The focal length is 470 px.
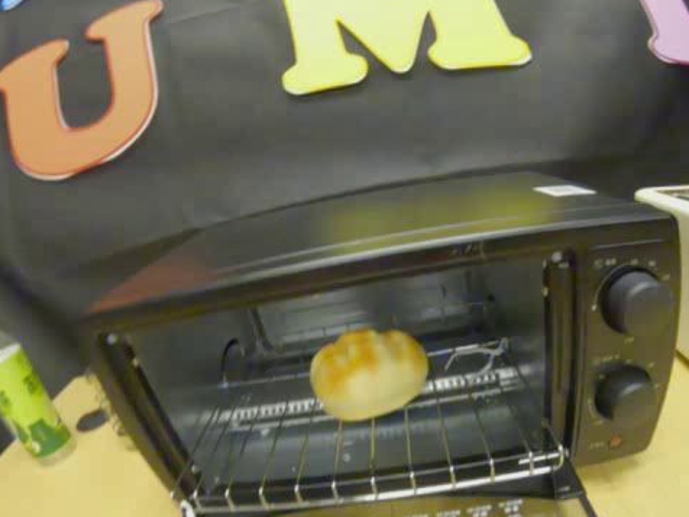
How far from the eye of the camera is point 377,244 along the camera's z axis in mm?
223

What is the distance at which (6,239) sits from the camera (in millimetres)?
628

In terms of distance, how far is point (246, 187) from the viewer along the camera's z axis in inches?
24.27

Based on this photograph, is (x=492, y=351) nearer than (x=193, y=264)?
No

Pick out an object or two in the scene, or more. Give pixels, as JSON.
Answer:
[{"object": "oven", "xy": [385, 333]}]

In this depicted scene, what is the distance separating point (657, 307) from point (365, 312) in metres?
0.293

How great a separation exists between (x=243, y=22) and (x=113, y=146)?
0.906 feet

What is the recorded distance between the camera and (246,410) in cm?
34.7

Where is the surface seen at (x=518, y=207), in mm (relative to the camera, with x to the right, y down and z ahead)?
(95, -36, 251)

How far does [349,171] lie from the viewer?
60.9cm

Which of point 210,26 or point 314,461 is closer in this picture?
point 314,461

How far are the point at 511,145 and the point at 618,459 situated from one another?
0.470 m

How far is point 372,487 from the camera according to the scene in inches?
9.61

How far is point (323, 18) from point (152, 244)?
440 millimetres

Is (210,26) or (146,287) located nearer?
(146,287)

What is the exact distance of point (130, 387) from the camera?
9.56 inches

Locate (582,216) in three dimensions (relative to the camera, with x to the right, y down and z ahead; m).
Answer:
(0.114, -0.029, 0.211)

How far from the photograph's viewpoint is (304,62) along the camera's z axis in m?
0.608
